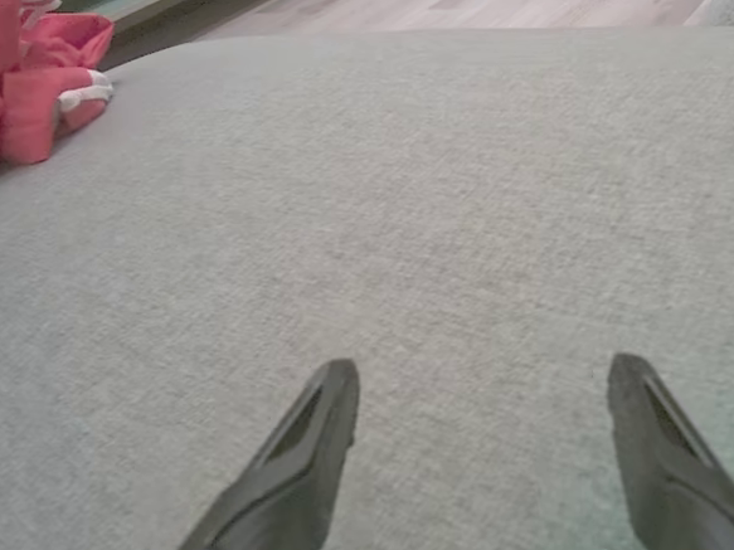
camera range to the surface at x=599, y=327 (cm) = 12.8
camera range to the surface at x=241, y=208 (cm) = 22.9
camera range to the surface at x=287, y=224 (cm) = 21.0
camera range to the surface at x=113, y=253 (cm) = 23.5
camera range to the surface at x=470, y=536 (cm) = 10.3
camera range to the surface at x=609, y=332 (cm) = 12.6
